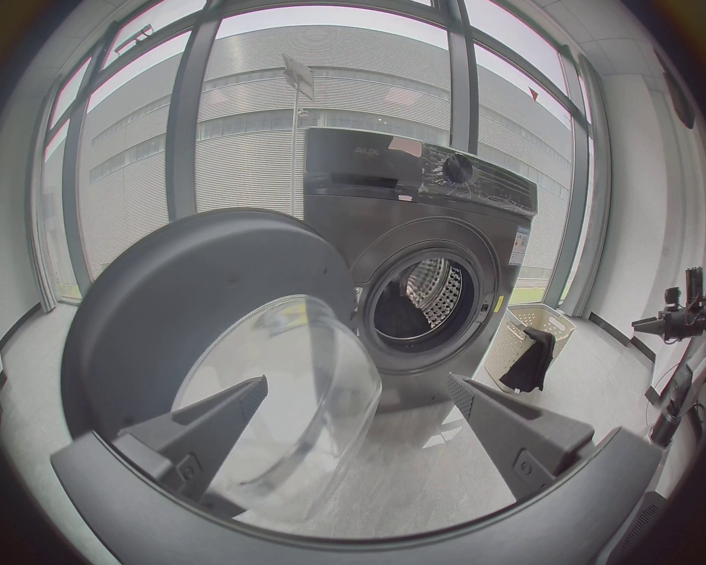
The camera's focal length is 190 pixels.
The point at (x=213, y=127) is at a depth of 69.1cm.
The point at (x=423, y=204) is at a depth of 34.7cm.
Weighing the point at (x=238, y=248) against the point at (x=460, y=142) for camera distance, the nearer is the point at (x=238, y=248).
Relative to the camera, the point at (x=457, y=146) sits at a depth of 81.6cm.
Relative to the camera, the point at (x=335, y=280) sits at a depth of 27.7cm.
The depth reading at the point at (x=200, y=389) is 11.3cm.
